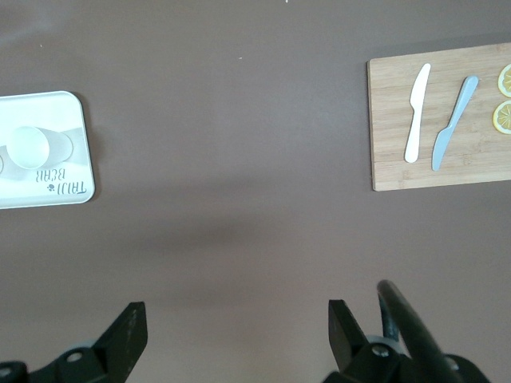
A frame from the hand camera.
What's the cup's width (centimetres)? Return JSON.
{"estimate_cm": 6.9}
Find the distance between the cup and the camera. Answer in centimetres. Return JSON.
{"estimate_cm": 55.4}
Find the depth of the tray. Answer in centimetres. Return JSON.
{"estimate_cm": 63.1}
